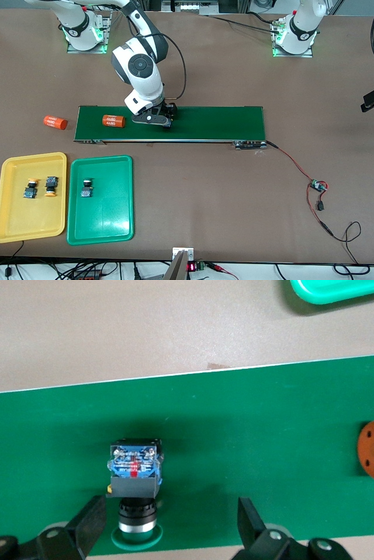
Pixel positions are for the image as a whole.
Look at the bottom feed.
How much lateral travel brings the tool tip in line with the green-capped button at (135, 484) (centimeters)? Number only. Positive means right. -2.4
